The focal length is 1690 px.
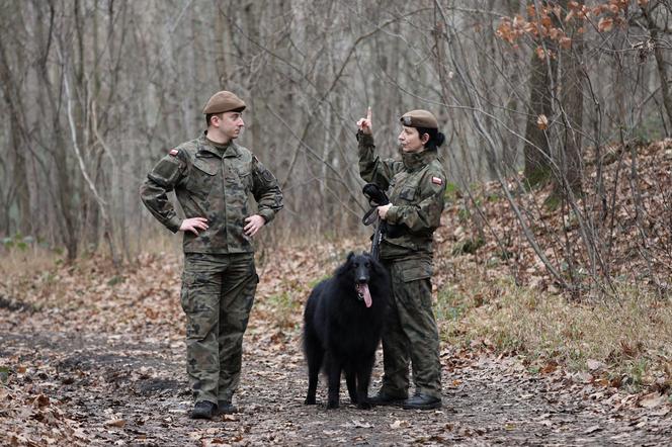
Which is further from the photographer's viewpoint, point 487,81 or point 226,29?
point 226,29

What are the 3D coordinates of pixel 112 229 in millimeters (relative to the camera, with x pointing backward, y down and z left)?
(-33656, 111, 4457)

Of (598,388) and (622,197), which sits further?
(622,197)

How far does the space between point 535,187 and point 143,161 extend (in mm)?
30986

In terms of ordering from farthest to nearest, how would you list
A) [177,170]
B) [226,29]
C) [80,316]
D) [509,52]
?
1. [226,29]
2. [80,316]
3. [509,52]
4. [177,170]

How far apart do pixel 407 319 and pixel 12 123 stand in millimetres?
25864

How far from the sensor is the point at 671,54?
66.8 ft

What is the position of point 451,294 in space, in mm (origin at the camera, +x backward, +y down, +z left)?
(-21234, 899, -1460)

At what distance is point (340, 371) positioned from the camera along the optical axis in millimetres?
13328

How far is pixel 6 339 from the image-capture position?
2236 centimetres

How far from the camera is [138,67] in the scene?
156 ft

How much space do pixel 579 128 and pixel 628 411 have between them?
299 inches

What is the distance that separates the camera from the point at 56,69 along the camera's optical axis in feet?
142

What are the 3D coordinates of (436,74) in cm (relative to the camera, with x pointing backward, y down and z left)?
(-2409, -213, -144)

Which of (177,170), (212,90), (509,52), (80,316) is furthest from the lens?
(212,90)

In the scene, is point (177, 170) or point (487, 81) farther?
point (487, 81)

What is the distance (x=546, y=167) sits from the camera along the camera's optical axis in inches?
847

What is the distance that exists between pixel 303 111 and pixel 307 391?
23875mm

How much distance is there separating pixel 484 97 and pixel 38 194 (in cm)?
2489

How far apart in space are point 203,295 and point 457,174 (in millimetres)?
11065

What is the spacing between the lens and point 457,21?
22578mm

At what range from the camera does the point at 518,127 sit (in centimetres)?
2047

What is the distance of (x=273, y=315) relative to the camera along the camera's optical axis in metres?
24.0
